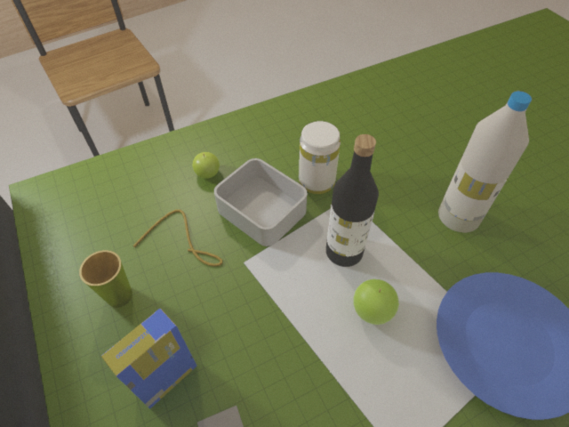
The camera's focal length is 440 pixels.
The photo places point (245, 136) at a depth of 108.8 centimeters.
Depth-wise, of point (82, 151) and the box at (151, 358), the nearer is the box at (151, 358).
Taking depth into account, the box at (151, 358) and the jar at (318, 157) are 48.4 centimeters apart.
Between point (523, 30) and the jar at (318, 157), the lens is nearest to the jar at (318, 157).
